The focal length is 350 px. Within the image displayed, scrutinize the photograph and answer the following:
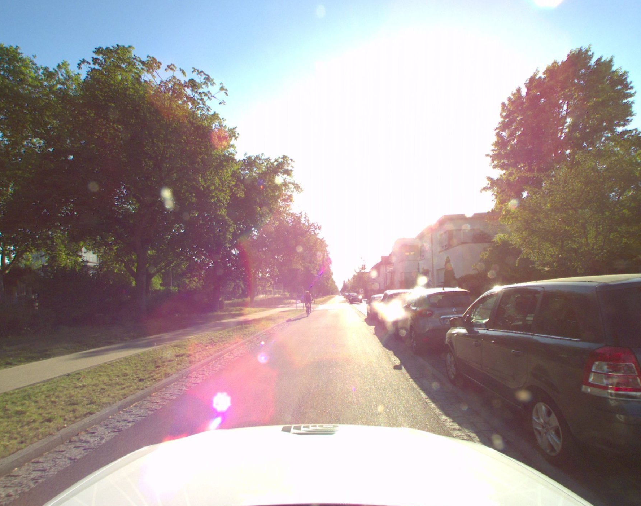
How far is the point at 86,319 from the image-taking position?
13989 millimetres

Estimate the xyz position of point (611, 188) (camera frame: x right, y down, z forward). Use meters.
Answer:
(7.69, -1.64, 9.92)

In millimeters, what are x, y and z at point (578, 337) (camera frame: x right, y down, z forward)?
(1979, 653, 2730)

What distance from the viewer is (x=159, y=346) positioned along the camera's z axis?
30.7 ft

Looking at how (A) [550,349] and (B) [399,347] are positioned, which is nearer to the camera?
(A) [550,349]

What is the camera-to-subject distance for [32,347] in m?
8.30

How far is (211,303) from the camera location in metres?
25.0

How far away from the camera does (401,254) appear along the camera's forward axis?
179ft

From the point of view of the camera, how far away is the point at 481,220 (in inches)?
1200

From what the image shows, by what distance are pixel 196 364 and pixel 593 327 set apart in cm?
691

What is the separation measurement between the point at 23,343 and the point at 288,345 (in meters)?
6.97

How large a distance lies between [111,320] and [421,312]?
1368 cm

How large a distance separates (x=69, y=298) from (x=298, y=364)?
11.3 metres

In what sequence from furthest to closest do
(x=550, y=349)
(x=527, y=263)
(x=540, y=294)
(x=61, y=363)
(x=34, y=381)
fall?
1. (x=527, y=263)
2. (x=61, y=363)
3. (x=34, y=381)
4. (x=540, y=294)
5. (x=550, y=349)

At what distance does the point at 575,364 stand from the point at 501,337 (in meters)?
1.12

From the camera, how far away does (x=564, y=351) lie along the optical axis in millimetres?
2894

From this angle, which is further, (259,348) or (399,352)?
(259,348)

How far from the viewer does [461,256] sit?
27.2 meters

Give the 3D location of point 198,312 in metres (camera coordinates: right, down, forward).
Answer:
(-8.51, 4.09, 23.53)

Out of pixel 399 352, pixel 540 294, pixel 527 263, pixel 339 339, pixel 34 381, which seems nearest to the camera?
pixel 540 294

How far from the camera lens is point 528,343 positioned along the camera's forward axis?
335cm

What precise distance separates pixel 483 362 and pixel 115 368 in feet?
22.1

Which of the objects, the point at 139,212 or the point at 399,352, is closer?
the point at 399,352
